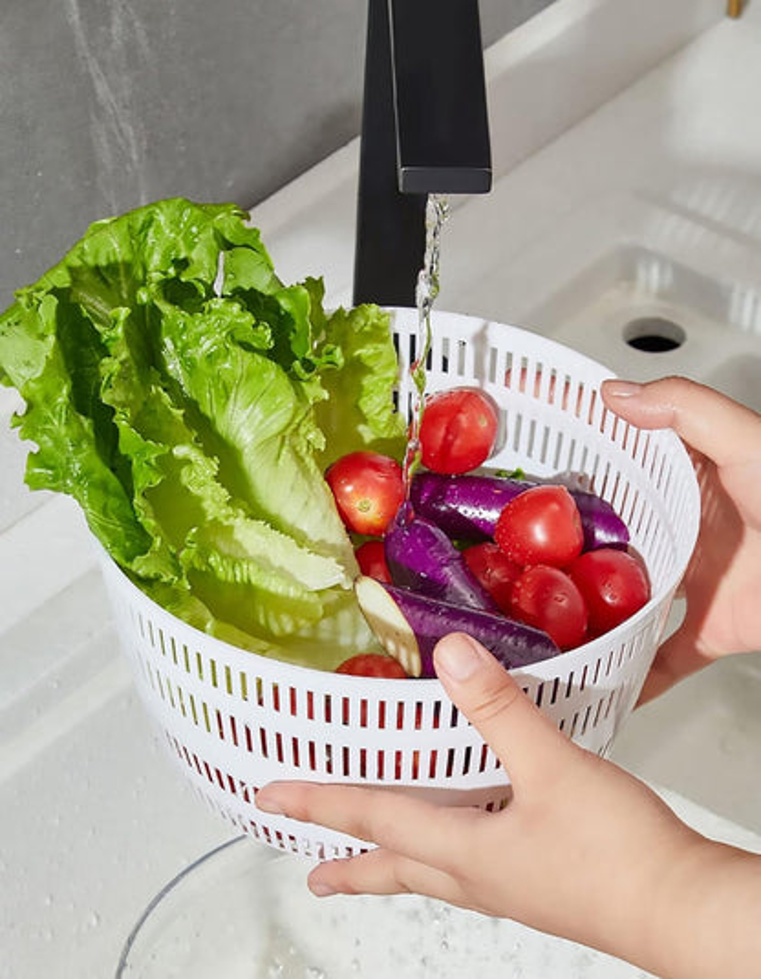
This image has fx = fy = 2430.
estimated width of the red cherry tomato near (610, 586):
1.2 inches
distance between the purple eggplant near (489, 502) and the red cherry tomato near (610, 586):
2.6 inches
